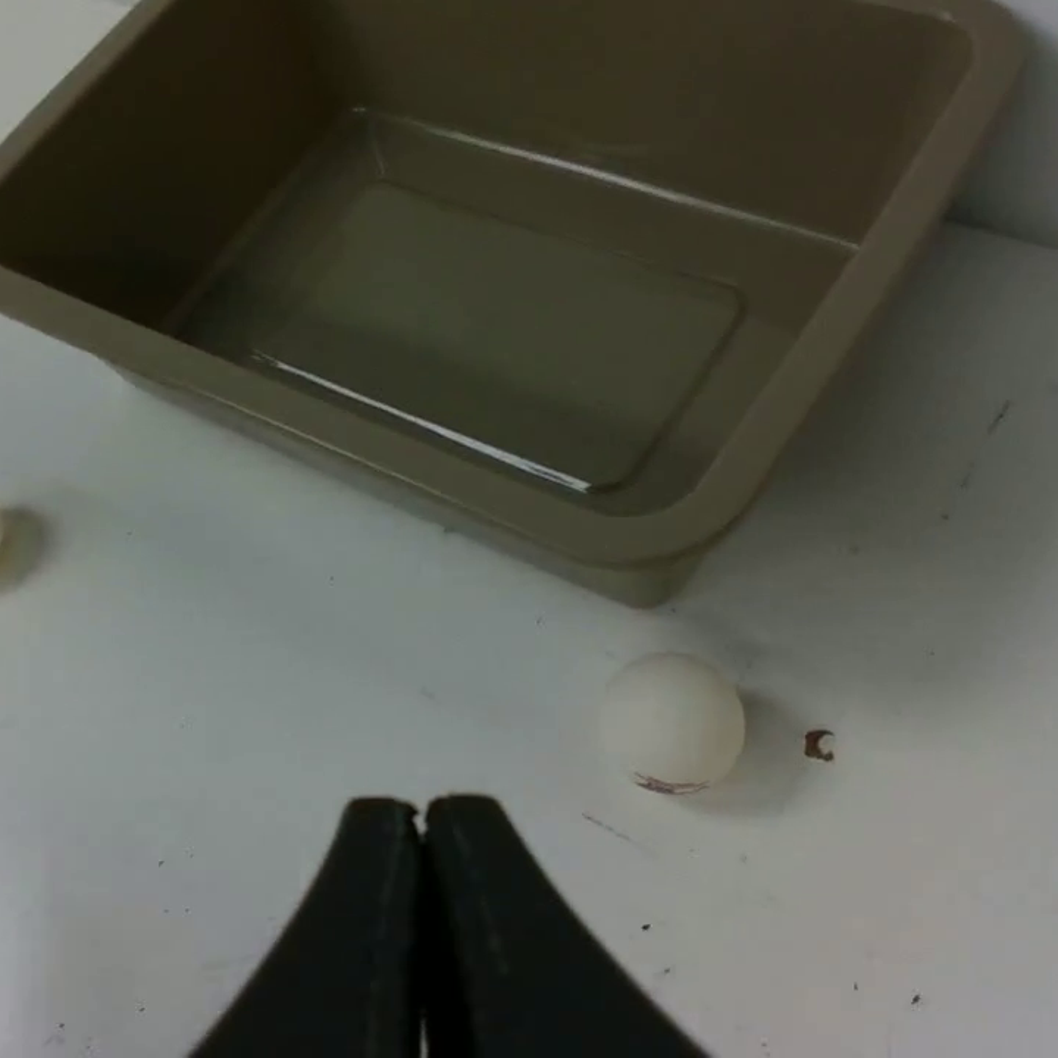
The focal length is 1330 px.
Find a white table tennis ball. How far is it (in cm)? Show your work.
Location: (670, 714)
Edge pixels: (603, 723), (744, 723)
Size in the image = 744 - 603 = 141 px
Physical size ~ 3.9 cm
Distance = focal length * physical size / size in the image = 1330 * 3.9 / 141 = 36.8 cm
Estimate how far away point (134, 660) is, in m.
0.47
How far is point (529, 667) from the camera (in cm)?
42.7
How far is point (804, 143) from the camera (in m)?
0.46
